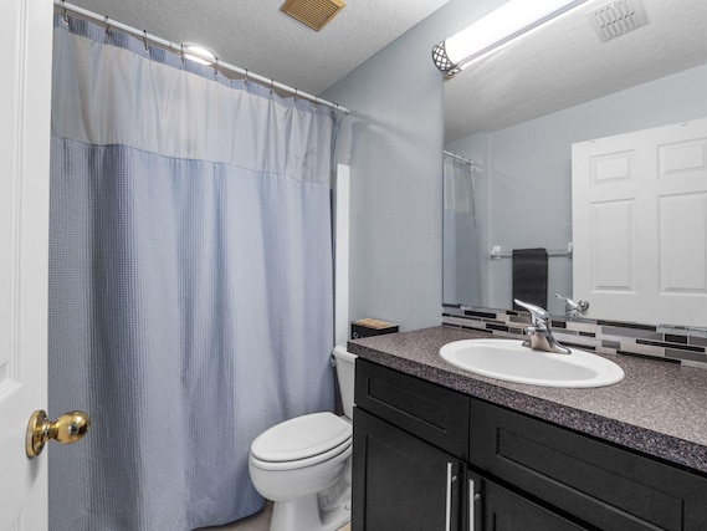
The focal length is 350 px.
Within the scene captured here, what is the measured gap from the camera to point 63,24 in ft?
4.17

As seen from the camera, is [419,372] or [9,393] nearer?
[9,393]

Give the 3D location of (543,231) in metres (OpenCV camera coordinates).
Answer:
(0.71, -0.12, 1.26)

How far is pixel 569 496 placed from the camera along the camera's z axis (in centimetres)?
67

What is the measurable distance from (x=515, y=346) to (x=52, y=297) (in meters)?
1.61

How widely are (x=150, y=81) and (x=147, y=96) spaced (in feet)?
0.21

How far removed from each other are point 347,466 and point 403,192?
132 cm

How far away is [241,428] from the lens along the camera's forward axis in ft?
5.23

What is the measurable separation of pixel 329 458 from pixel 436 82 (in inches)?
66.3

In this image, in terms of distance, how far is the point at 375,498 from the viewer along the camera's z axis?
3.64ft

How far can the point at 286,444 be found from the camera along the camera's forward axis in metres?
1.43

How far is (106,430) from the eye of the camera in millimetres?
1343

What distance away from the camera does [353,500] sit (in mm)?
1196

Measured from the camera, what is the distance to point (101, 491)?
1335 mm

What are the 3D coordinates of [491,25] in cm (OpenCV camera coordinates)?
(52, -89, 127)

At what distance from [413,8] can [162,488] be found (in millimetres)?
2297

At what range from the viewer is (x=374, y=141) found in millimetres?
1871

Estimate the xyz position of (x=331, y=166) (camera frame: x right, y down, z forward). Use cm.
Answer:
(-12, -57, 200)

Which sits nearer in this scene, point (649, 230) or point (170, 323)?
point (649, 230)

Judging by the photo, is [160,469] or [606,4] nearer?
[606,4]

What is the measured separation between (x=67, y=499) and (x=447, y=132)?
205 cm

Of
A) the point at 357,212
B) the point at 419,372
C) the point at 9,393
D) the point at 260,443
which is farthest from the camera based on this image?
the point at 357,212

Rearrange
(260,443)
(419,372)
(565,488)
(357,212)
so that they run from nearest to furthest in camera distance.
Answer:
1. (565,488)
2. (419,372)
3. (260,443)
4. (357,212)
